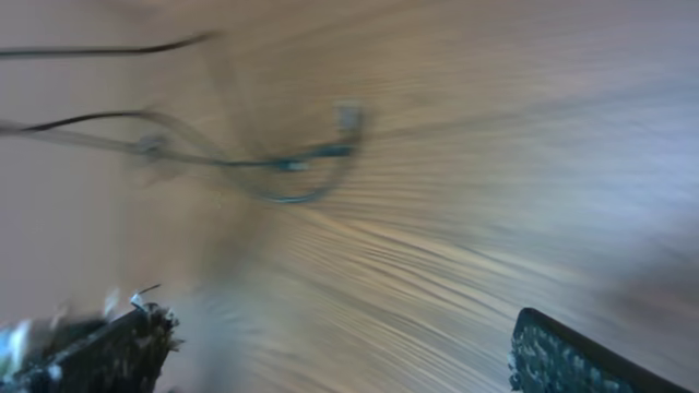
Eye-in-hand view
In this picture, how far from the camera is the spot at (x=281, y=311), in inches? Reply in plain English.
I'd say 16.7 inches.
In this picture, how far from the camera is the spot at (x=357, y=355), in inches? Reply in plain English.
I'd say 13.3 inches.
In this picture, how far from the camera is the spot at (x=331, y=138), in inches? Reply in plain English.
I'd say 15.2 inches.
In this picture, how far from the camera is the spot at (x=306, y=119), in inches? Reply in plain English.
I'd say 16.4 inches.
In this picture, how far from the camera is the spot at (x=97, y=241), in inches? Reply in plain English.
I'd say 34.0 inches.
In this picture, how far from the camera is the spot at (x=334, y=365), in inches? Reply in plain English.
I'd say 14.1 inches.
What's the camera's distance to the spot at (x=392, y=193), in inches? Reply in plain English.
Roughly 12.8 inches from the viewpoint.
